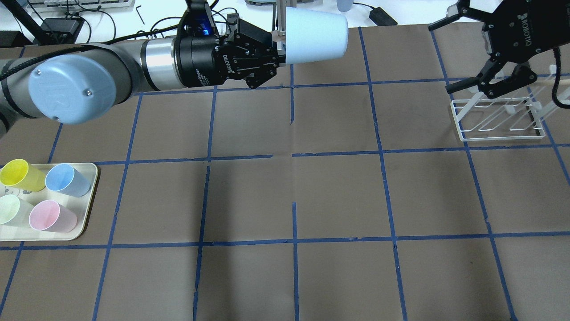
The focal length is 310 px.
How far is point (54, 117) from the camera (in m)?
0.361
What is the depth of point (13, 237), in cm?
82.8
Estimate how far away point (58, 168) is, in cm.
83.3
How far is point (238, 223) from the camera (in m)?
0.810
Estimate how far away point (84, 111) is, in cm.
35.8
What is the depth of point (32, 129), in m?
0.978
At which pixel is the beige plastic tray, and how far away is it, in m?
(46, 204), 0.794 m
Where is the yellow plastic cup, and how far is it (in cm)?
(20, 173), 85.3 cm
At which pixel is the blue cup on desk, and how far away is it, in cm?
(342, 5), 118.7 cm
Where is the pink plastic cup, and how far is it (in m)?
(45, 215), 0.805 m
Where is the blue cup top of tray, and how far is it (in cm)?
(61, 177), 84.6 cm
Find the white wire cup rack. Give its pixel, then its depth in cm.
(487, 119), 86.8 cm
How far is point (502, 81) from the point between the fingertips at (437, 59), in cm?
9.2
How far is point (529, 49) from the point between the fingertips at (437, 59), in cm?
10.4
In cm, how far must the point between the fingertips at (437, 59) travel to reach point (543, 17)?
11.8
